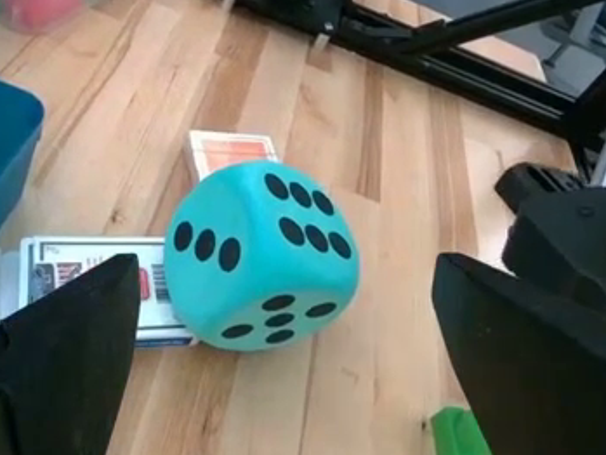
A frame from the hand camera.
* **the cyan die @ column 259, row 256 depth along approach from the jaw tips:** 6in.
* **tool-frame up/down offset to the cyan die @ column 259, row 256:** Down: 3in.
